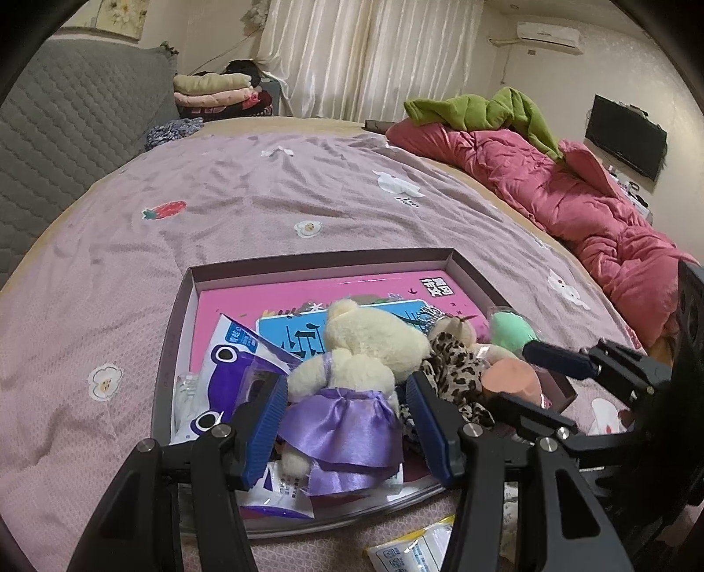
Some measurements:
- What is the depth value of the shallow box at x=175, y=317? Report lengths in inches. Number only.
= 7.3
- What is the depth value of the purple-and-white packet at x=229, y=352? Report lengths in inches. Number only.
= 5.4
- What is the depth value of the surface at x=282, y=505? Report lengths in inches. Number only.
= 3.8
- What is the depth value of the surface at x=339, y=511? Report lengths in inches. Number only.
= 4.3
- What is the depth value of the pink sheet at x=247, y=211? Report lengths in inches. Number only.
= 13.6
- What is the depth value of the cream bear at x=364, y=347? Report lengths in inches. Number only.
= 5.4
